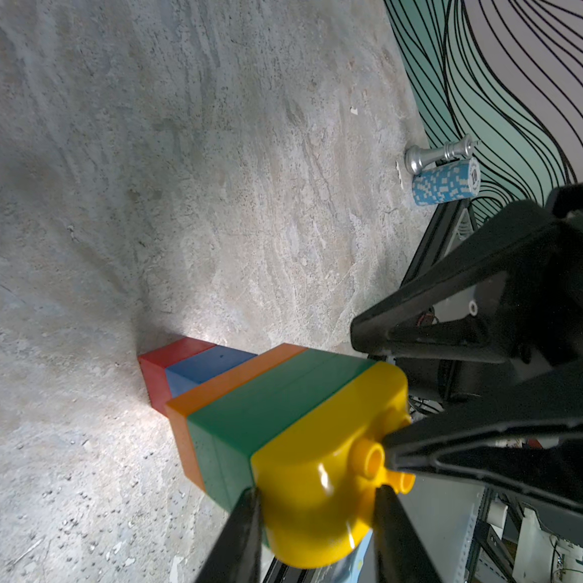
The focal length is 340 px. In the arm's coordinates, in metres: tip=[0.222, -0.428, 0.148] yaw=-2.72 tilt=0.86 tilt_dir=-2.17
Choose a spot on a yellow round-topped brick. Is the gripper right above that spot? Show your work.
Yellow round-topped brick: pixel (320, 472)
Where the gripper would land: (316, 499)
Offset right in the image ≈ -0.005 m
Offset up in the image ≈ 0.012 m
Image right, in the arm's axes = (cos(yaw), sin(yaw)) = (cos(-2.72), sin(-2.72)) = (-0.912, -0.409)
Image up, in the arm's axes = (-sin(yaw), cos(yaw)) = (0.409, -0.912)
Move = offset right × image right + offset up × image up = -0.005 × (-0.912, -0.409) + 0.012 × (0.409, -0.912) = (0.009, -0.009) m
New position = tip + move = (0.222, -0.428) + (0.009, -0.009) = (0.231, -0.437) m
Length of the move = √(0.009² + (-0.009)²) = 0.013 m
Lined up (within 0.02 m)? 0.013 < 0.02, so yes
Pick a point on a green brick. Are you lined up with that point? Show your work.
Green brick: pixel (229, 428)
Where the gripper would land: (316, 499)
Offset right in the image ≈ -0.011 m
Offset up in the image ≈ 0.015 m
Image right, in the arm's axes = (cos(yaw), sin(yaw)) = (cos(-2.72), sin(-2.72)) = (-0.912, -0.409)
Image up, in the arm's axes = (-sin(yaw), cos(yaw)) = (0.409, -0.912)
Move = offset right × image right + offset up × image up = -0.011 × (-0.912, -0.409) + 0.015 × (0.409, -0.912) = (0.016, -0.009) m
New position = tip + move = (0.222, -0.428) + (0.016, -0.009) = (0.238, -0.437) m
Length of the move = √(0.016² + (-0.009)²) = 0.018 m
Lined up (within 0.02 m)? 0.018 < 0.02, so yes
